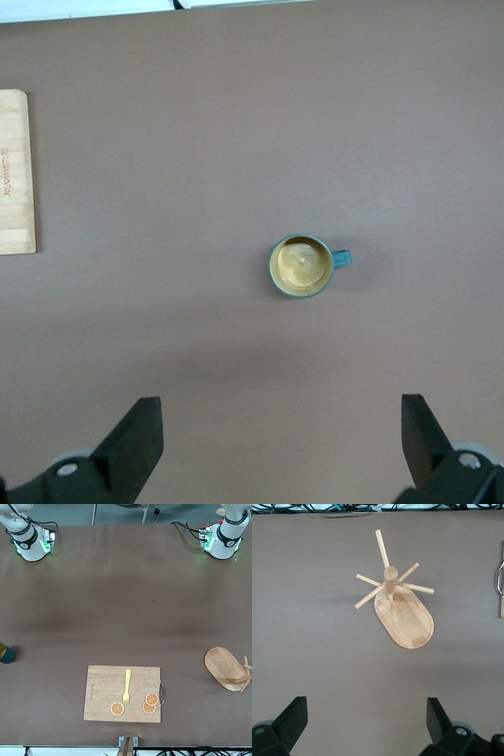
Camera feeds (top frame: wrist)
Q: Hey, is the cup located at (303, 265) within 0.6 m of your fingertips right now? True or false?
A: true
